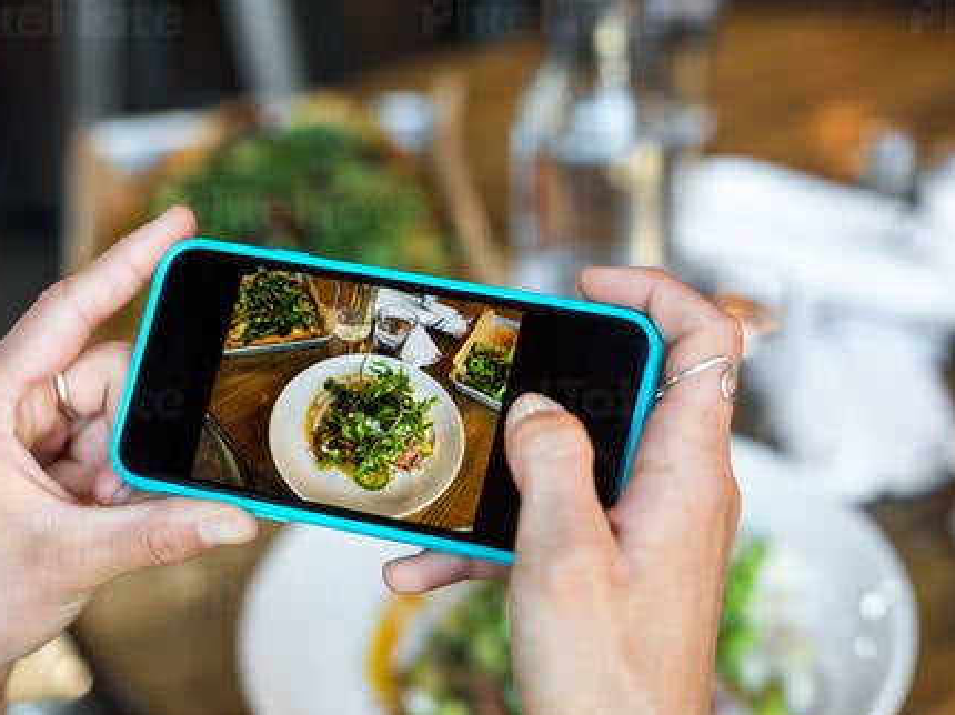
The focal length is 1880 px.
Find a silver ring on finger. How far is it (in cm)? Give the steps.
Pixel: (705, 367)
Edges: (660, 383), (736, 371)
Apparent size = √((736 − 660)² + (383 − 371)²) = 77 px
True size ≈ 1.9 cm
Distance = focal length × true size ÷ apparent size = 1880 × 1.9 ÷ 77 = 46.4 cm
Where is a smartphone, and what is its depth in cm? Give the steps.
Pixel: (365, 394)
Edges: (129, 380), (649, 403)
Apparent size = √((649 − 129)² + (403 − 380)²) = 521 px
True size ≈ 13.2 cm
Distance = focal length × true size ÷ apparent size = 1880 × 13.2 ÷ 521 = 47.6 cm
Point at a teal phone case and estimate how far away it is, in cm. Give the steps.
Pixel: (376, 274)
Edges: (123, 403), (656, 380)
Apparent size = √((656 − 123)² + (403 − 380)²) = 533 px
True size ≈ 13.4 cm
Distance = focal length × true size ÷ apparent size = 1880 × 13.4 ÷ 533 = 47.3 cm
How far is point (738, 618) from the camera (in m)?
0.601
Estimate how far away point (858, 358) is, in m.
0.703
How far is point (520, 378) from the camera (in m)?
0.471
